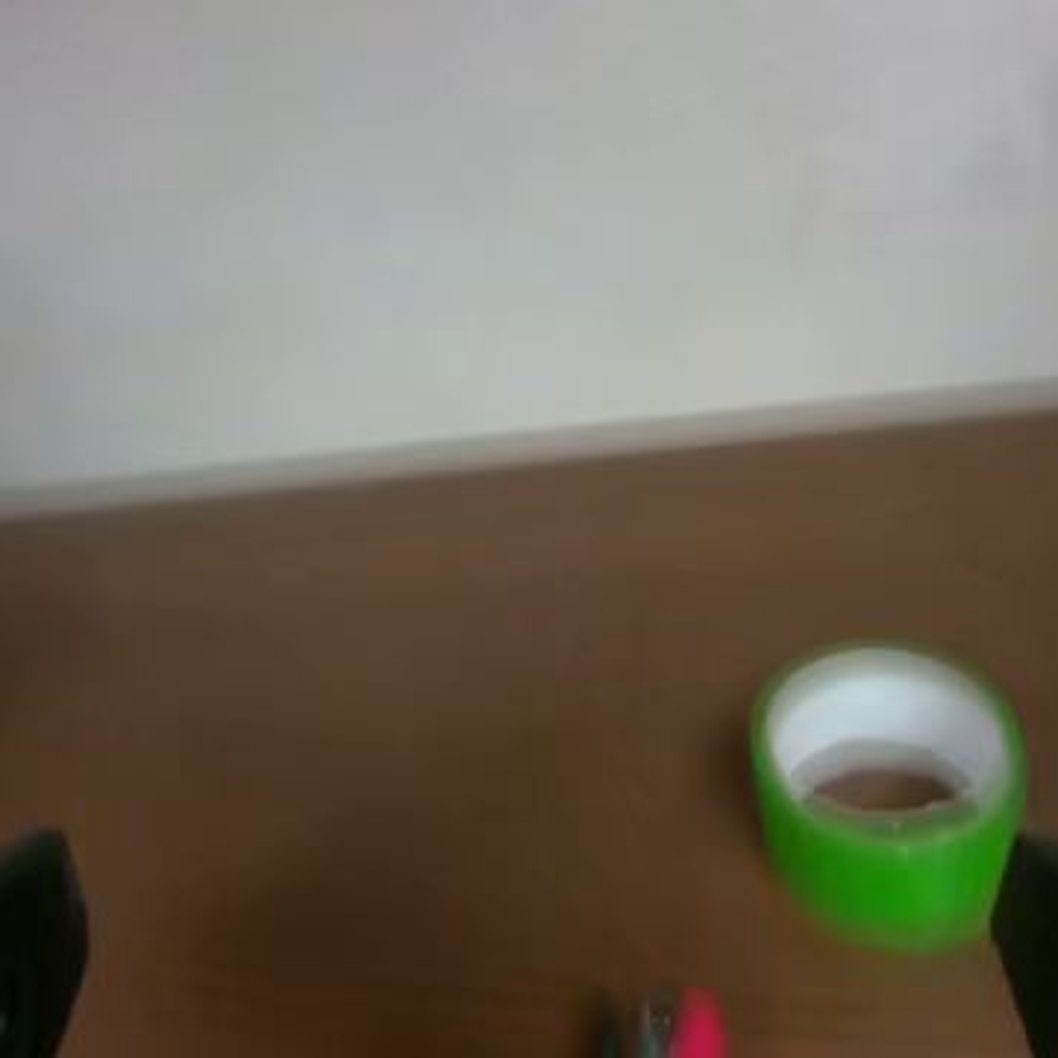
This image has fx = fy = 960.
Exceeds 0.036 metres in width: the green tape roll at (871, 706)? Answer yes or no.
Yes.

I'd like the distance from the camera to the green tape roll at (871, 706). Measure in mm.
377

